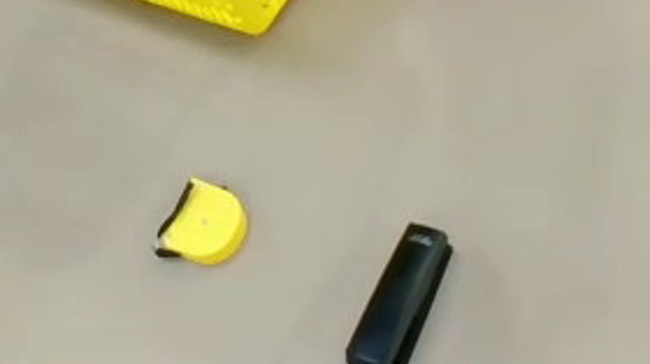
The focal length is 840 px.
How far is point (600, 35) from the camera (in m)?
0.649
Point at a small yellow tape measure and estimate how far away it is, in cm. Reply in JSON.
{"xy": [203, 233], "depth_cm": 62.3}
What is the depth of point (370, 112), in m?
0.668
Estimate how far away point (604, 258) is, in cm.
56.0
